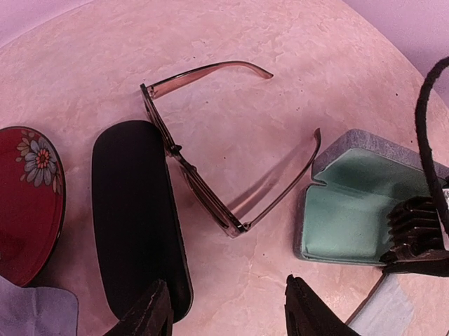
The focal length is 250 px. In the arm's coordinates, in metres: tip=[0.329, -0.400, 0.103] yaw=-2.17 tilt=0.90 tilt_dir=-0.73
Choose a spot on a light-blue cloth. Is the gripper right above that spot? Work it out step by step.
Light-blue cloth: pixel (41, 311)
Where the gripper would land: (208, 283)
Gap right in the picture ≈ -0.142 m
Gap up in the picture ≈ -0.039 m
Picture right, in the arm's axes = (cos(yaw), sin(yaw)) = (cos(-2.17), sin(-2.17)) = (-0.564, -0.826)
Picture up, in the arm's axes = (-sin(yaw), cos(yaw)) = (0.826, -0.564)
Move = gap right · picture right + gap up · picture up = -0.142 · (-0.564, -0.826) + (-0.039) · (0.826, -0.564) = (0.048, 0.139) m
New position = tip + move = (0.329, -0.400) + (0.048, 0.139) = (0.377, -0.261) m
Length of the move = √(0.048² + 0.139²) = 0.147 m
Lined up (within 0.02 m)? 0.147 ≥ 0.02, so no
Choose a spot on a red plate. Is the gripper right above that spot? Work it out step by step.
Red plate: pixel (31, 171)
Where the gripper would land: (208, 283)
Gap right in the picture ≈ -0.166 m
Gap up in the picture ≈ 0.083 m
Picture right, in the arm's axes = (cos(yaw), sin(yaw)) = (cos(-2.17), sin(-2.17)) = (-0.564, -0.826)
Picture up, in the arm's axes = (-sin(yaw), cos(yaw)) = (0.826, -0.564)
Move = gap right · picture right + gap up · picture up = -0.166 · (-0.564, -0.826) + 0.083 · (0.826, -0.564) = (0.162, 0.090) m
New position = tip + move = (0.329, -0.400) + (0.162, 0.090) = (0.491, -0.310) m
Length of the move = √(0.162² + 0.090²) = 0.185 m
Lined up (within 0.02 m)? 0.185 ≥ 0.02, so no
